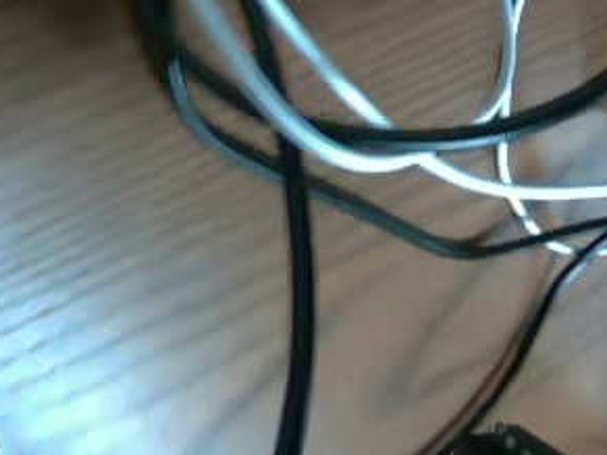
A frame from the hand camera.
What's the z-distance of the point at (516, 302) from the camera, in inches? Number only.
10.3
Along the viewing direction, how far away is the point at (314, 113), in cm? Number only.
17.8
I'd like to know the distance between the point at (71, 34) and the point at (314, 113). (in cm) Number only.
6.8
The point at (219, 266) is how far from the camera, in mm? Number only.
174
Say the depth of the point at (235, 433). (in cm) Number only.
19.5
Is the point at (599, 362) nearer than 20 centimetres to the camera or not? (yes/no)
No.
